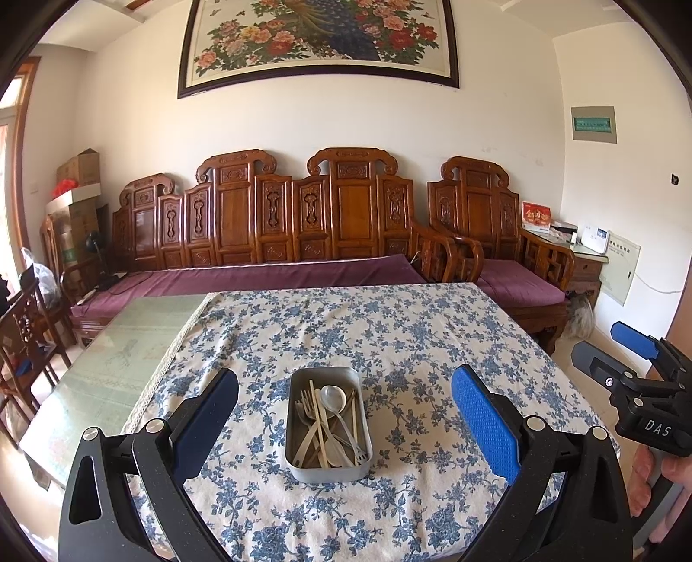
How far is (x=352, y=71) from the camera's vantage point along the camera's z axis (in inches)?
46.11

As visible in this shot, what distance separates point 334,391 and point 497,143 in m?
1.844

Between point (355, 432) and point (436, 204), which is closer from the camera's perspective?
point (355, 432)

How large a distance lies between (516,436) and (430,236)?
1202mm

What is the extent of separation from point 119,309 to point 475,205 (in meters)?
2.116

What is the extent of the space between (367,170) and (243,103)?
2.922 feet

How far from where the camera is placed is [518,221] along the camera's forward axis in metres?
1.514

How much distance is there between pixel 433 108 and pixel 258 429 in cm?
179.7

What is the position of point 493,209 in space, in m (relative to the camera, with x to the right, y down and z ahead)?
(0.971, -0.560, 1.491)

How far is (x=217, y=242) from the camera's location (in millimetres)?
1458

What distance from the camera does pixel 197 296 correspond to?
855 mm

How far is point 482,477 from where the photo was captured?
0.992 ft

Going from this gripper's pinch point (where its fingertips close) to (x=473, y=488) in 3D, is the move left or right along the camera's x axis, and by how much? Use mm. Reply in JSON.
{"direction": "right", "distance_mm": 194}

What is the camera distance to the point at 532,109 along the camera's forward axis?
4.083 feet

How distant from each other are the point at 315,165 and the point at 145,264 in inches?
51.76

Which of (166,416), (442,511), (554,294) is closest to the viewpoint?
(442,511)

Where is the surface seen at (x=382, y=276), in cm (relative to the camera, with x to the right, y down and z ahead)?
(17.7, -8.5, 127.6)

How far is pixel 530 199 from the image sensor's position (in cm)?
151.8

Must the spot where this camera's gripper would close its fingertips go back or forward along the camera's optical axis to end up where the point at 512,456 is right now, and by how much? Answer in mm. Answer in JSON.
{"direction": "back", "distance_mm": 71}

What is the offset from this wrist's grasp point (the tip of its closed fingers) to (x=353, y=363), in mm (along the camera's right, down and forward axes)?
(18, 117, 441)

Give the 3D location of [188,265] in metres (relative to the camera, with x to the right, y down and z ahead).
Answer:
(-0.995, -0.184, 1.471)

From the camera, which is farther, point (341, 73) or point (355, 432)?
point (341, 73)

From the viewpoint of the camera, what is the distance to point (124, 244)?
4.589ft

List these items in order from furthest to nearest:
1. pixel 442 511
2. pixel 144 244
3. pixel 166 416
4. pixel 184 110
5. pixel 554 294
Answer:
pixel 144 244
pixel 184 110
pixel 554 294
pixel 166 416
pixel 442 511

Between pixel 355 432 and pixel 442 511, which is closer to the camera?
pixel 442 511

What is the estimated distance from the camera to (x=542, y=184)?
58.04 inches

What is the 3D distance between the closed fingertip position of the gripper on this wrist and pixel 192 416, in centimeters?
7.8
